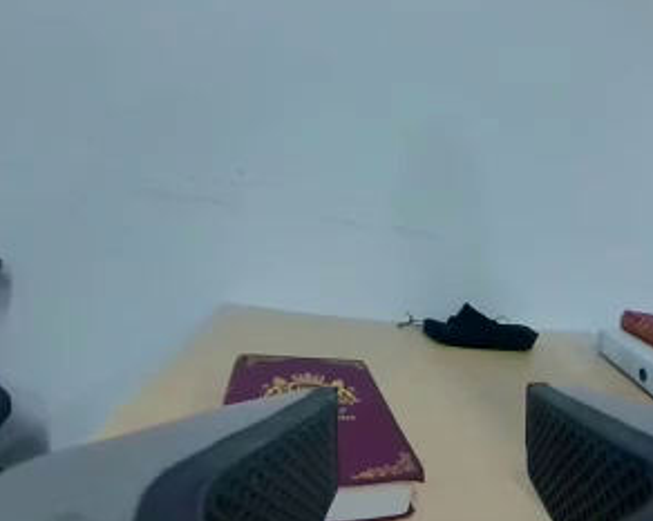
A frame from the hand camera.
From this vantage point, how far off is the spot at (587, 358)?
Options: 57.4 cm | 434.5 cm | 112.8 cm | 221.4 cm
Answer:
57.4 cm
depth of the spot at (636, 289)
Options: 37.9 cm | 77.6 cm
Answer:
77.6 cm
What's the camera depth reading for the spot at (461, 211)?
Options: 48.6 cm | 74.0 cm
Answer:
74.0 cm
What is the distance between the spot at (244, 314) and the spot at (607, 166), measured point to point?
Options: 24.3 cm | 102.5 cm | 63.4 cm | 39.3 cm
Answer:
102.5 cm
